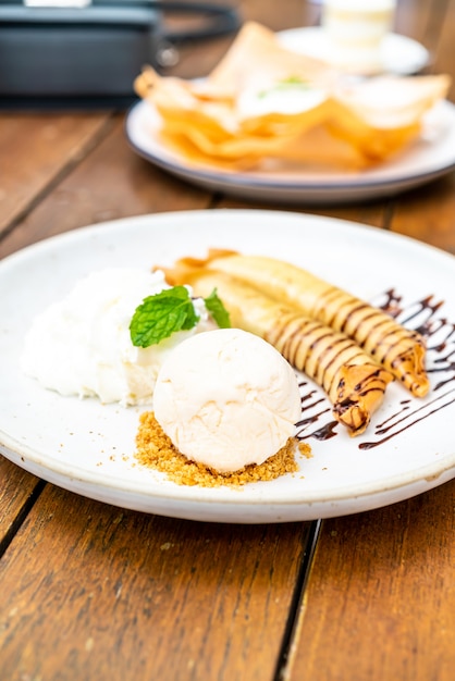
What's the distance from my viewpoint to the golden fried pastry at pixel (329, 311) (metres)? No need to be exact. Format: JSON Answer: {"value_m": 0.57}
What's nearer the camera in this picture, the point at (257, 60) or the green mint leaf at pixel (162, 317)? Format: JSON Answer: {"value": "green mint leaf at pixel (162, 317)"}
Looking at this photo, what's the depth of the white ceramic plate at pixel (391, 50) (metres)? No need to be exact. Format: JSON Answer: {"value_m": 1.00}
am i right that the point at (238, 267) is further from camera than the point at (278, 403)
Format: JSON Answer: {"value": true}
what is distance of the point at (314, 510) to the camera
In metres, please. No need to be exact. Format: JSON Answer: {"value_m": 0.44}
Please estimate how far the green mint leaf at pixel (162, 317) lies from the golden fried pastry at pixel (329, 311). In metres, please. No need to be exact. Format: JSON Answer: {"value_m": 0.09}
